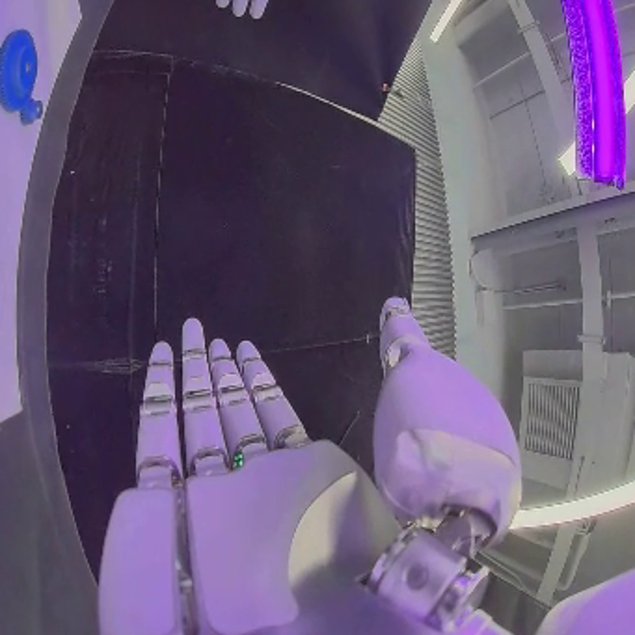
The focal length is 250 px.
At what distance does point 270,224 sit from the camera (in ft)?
2.64

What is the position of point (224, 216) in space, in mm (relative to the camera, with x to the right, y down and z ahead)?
(-286, -245, 717)

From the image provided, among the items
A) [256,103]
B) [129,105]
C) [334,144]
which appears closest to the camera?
[129,105]

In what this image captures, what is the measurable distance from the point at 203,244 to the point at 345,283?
54.5 centimetres

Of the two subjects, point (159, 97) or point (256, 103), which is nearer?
point (159, 97)

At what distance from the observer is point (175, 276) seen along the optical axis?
0.65 meters

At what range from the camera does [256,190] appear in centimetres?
76.8

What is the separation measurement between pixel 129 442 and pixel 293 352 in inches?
22.83

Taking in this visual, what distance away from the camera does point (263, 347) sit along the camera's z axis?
801 millimetres

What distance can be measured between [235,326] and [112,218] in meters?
0.45

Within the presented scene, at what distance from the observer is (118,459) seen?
557mm

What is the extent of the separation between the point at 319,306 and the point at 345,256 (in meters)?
0.20

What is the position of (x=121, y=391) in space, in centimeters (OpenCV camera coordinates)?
(-54.5, 17.6, 57.1)

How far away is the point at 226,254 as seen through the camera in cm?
72.9

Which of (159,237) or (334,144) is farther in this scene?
(334,144)

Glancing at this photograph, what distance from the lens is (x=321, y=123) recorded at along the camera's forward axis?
89.2 centimetres

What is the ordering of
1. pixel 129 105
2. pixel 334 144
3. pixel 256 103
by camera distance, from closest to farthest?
pixel 129 105, pixel 256 103, pixel 334 144

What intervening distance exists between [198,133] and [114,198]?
0.30m

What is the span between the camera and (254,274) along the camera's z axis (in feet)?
2.57

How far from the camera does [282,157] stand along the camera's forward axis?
2.659 feet

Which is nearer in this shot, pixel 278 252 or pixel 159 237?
pixel 159 237

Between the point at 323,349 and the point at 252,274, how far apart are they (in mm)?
347

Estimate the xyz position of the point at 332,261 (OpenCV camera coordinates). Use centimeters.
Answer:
(5.7, -17.1, 95.3)
